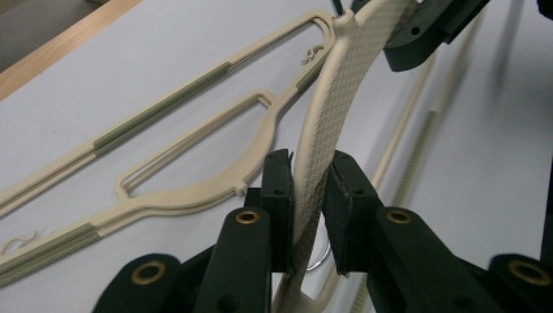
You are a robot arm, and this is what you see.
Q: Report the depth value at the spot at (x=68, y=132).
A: 10.8 inches
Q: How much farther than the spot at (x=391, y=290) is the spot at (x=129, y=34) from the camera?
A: 11.4 inches
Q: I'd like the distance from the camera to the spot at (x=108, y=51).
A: 13.4 inches
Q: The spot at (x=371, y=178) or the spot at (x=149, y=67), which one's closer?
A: the spot at (x=371, y=178)
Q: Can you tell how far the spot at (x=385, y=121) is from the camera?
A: 9.6 inches
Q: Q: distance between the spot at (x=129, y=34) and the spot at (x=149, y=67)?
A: 3.1 inches
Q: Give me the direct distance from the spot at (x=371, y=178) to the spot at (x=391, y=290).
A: 6.3 inches
